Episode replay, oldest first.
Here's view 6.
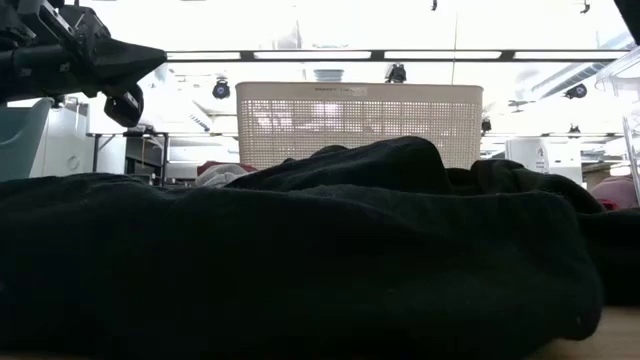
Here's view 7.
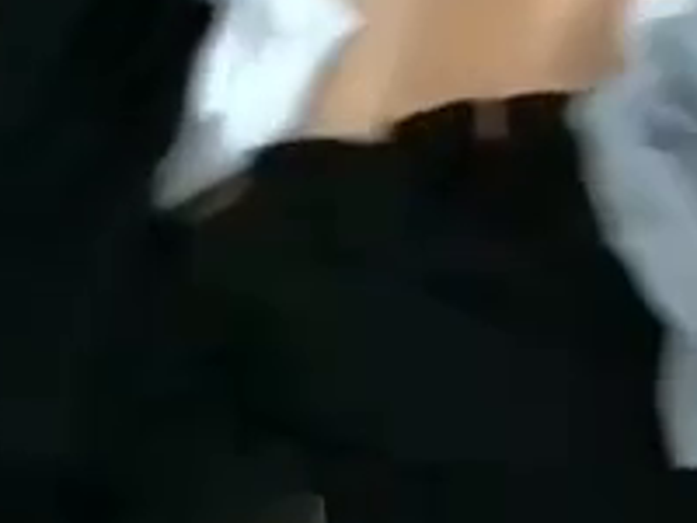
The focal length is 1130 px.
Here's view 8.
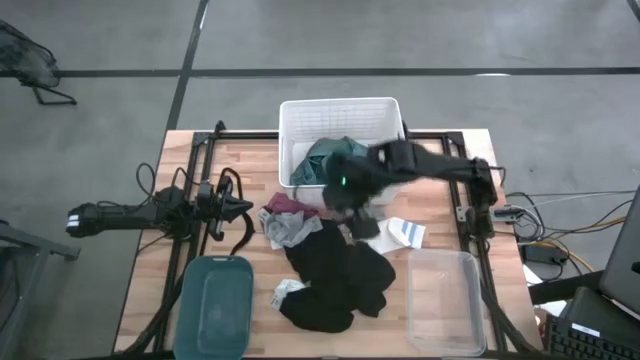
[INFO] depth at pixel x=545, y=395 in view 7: 34.4 cm
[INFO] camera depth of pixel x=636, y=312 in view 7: 35.2 cm
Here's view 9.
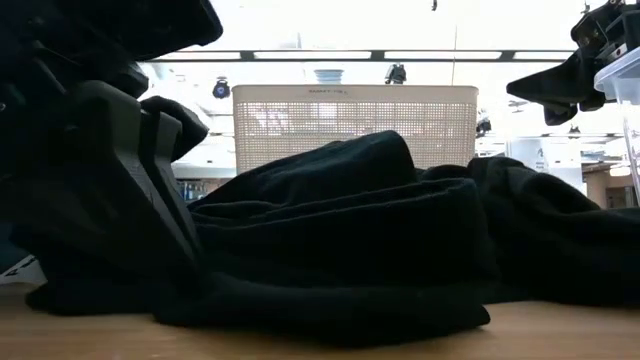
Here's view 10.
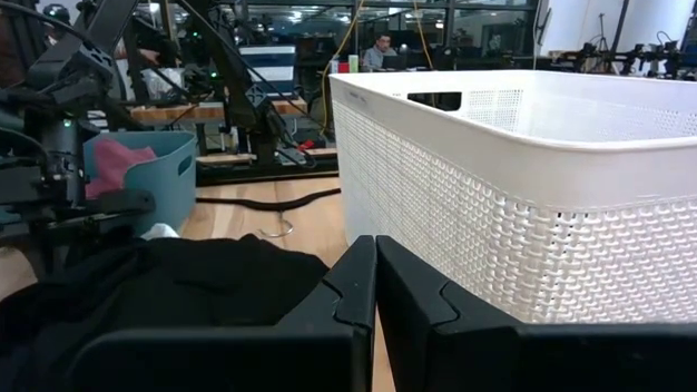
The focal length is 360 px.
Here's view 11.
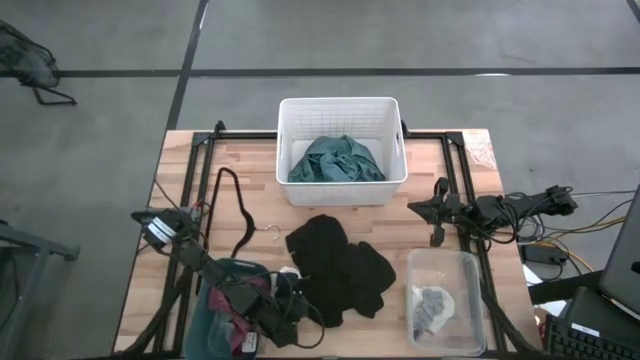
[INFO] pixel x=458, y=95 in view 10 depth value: 48.0 cm
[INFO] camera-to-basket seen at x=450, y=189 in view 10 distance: 19.2 cm
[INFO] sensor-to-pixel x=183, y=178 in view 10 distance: 52.2 cm
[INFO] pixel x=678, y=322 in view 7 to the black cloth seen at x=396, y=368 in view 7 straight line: 8.4 cm
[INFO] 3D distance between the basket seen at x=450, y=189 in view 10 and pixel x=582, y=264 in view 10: 6.8 cm
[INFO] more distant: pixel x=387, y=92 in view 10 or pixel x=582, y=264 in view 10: Pixel x=387, y=92 in view 10
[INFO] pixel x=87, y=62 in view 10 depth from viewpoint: 39.6 cm
